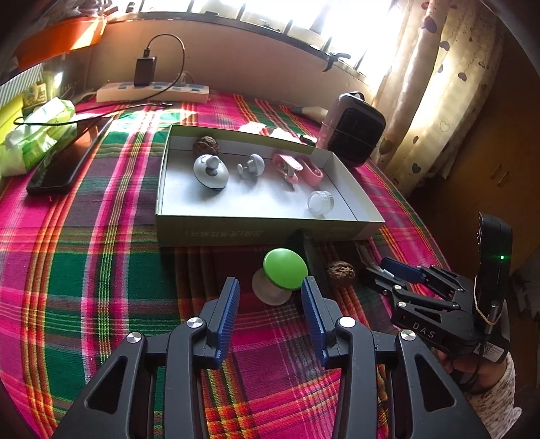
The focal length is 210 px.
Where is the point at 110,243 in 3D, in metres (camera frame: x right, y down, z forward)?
(-0.125, 0.011, 0.128)

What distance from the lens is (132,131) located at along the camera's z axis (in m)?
0.223

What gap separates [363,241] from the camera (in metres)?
0.243

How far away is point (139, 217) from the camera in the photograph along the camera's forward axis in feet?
0.502

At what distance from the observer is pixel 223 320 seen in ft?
0.264

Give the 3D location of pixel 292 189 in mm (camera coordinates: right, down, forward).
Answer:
(29, -49, 254)

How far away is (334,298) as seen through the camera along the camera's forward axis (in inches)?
6.86

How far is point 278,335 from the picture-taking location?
0.136 m

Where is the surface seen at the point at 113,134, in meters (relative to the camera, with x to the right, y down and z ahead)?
(-0.217, -0.132, 0.206)

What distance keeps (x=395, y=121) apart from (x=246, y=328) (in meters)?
0.601

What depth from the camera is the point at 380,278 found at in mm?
179

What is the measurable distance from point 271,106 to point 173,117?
1.011 feet

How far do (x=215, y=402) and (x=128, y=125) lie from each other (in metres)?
0.345

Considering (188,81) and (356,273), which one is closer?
(356,273)

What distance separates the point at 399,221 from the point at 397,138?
30.2 centimetres

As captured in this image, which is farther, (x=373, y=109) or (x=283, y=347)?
(x=373, y=109)

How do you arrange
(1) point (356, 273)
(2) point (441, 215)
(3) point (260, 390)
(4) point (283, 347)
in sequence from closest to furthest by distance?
(3) point (260, 390), (4) point (283, 347), (1) point (356, 273), (2) point (441, 215)

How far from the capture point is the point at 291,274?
0.138 metres

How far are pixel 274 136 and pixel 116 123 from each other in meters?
0.273

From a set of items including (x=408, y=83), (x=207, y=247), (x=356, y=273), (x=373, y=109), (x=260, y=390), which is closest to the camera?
(x=260, y=390)

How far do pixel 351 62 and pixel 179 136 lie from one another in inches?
25.66

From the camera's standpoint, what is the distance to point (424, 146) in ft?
2.269

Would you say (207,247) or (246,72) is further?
(246,72)
